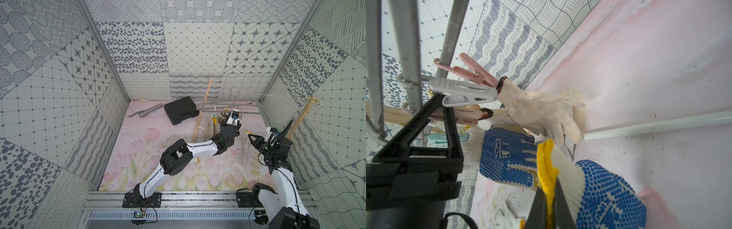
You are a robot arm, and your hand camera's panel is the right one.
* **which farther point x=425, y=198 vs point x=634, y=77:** point x=634, y=77
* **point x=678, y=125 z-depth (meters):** 0.17
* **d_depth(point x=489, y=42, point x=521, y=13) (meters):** 0.06
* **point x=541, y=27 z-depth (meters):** 0.46
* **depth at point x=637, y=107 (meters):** 0.22
